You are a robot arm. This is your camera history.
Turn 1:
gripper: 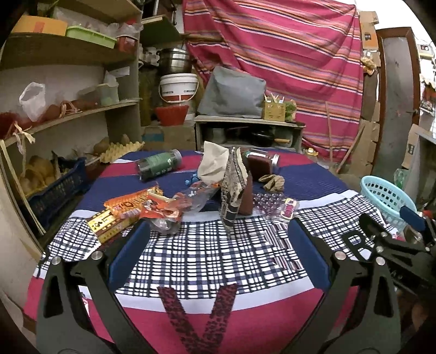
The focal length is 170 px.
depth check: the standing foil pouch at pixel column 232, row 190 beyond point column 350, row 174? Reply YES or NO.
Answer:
NO
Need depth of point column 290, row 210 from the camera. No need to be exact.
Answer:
approximately 0.30 meters
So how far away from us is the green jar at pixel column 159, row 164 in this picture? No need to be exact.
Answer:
approximately 0.43 meters
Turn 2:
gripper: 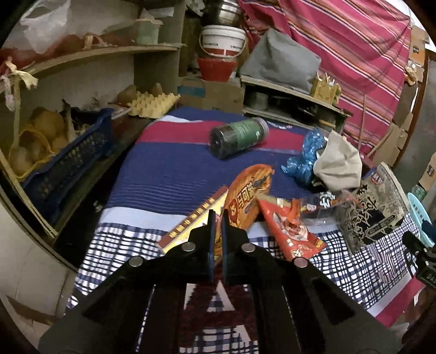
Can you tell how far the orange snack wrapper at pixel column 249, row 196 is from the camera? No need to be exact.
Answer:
approximately 0.18 meters
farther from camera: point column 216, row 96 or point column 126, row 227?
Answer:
point column 216, row 96
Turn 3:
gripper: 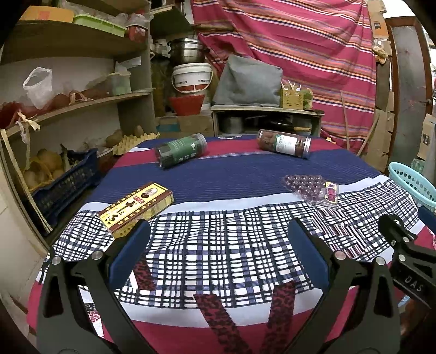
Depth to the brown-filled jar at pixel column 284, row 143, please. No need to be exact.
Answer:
approximately 0.40 meters
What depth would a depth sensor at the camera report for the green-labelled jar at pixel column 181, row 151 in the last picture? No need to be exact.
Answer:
approximately 0.39 meters
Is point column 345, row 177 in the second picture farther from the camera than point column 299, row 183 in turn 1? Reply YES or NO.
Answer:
NO
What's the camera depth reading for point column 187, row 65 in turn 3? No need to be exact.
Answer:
approximately 1.00 meters
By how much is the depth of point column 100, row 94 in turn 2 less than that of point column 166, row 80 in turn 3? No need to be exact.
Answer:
0.60 meters
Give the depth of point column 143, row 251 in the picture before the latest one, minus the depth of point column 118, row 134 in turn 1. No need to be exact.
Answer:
-0.79 meters
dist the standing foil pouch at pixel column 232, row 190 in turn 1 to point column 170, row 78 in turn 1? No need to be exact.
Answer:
approximately 1.17 meters
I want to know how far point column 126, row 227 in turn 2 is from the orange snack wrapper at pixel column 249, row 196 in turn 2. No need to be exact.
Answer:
approximately 0.15 meters
